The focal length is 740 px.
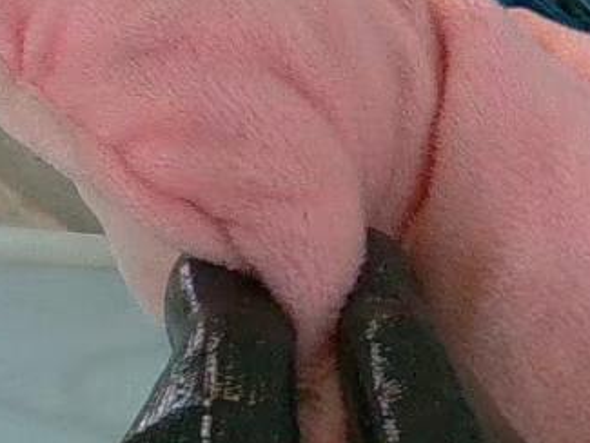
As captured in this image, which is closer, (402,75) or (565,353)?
(565,353)

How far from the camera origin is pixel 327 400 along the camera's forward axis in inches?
2.95

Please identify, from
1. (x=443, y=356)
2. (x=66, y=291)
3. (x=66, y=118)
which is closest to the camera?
(x=443, y=356)

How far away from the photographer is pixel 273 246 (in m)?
0.078

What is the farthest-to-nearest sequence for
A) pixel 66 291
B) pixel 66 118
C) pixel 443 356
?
1. pixel 66 291
2. pixel 66 118
3. pixel 443 356

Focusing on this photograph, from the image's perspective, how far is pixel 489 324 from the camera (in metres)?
0.092

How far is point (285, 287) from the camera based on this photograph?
3.05 inches

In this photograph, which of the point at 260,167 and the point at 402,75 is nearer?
the point at 260,167

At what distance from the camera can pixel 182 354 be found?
2.79 inches

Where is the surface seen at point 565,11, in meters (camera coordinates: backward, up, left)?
(-0.955, 0.263, -0.340)

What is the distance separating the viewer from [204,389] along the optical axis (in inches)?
2.57

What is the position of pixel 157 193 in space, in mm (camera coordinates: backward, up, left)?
(-85, 3, 16)

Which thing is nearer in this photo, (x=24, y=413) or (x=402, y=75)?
(x=402, y=75)

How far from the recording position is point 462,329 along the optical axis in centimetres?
9.4

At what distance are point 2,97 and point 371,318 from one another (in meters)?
0.059

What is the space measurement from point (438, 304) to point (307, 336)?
2.7 centimetres

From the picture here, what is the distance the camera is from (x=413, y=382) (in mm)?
68

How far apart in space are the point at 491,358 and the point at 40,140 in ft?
0.209

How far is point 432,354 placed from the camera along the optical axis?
7.0cm

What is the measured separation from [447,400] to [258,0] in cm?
5.3

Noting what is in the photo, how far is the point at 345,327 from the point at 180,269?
0.020 metres

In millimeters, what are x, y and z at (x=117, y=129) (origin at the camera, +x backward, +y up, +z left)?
(-87, 11, 21)
